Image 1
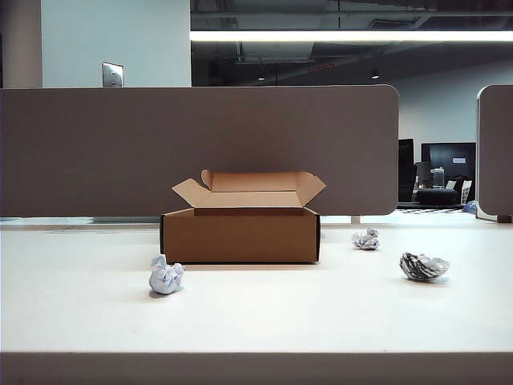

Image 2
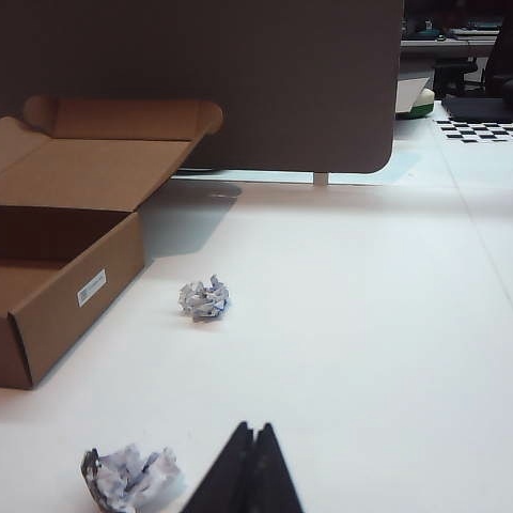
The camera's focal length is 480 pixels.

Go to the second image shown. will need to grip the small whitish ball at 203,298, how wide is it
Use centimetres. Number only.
4.3
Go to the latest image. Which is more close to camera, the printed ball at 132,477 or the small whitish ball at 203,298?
printed ball
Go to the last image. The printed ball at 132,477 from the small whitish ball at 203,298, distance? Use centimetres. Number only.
17.0
